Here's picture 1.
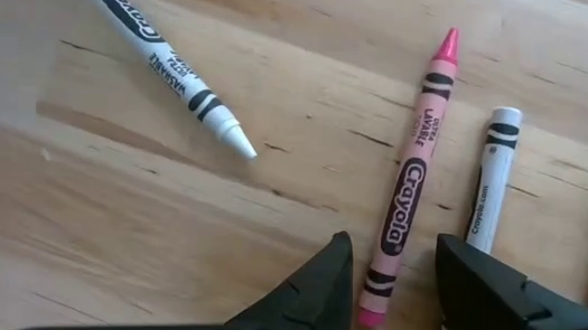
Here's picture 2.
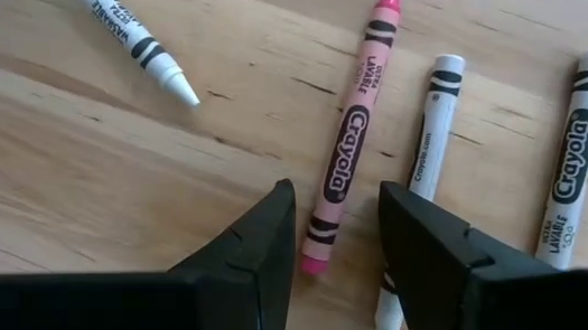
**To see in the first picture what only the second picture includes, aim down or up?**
down

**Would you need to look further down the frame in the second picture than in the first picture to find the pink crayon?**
no

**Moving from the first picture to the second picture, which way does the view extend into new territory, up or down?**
down

